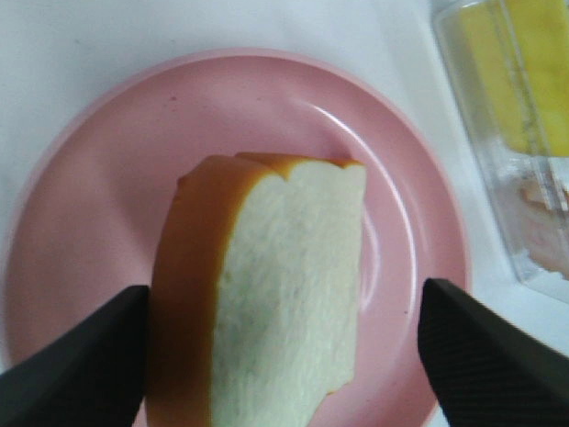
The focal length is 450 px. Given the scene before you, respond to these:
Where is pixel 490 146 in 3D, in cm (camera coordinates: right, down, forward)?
(11.9, -3.9, 26.2)

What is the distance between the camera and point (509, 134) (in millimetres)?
242

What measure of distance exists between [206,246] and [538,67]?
0.187 m

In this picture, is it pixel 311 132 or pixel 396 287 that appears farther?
pixel 396 287

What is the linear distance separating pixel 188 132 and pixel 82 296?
0.082 metres

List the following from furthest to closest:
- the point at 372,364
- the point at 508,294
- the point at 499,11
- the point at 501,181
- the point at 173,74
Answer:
the point at 508,294
the point at 501,181
the point at 372,364
the point at 499,11
the point at 173,74

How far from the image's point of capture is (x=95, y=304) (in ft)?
0.633

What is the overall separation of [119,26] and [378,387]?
21.5 cm

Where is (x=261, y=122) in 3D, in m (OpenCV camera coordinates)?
(-0.011, -0.043, 0.212)

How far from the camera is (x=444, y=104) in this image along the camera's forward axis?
0.862 feet

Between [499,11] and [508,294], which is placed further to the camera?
[508,294]

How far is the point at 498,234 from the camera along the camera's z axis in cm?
28.3

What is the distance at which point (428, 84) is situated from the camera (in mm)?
257

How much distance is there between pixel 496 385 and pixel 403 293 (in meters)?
0.163

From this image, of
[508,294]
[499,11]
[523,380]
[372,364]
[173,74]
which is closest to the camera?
[523,380]

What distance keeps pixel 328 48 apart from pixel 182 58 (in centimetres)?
8.9

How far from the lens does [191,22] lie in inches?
8.05

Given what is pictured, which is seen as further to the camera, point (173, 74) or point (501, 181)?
point (501, 181)

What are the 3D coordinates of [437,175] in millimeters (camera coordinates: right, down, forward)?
(74, -18, 221)

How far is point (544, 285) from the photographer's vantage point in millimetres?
274

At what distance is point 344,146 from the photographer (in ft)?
0.739

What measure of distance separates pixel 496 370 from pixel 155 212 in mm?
152

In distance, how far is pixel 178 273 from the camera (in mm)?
102
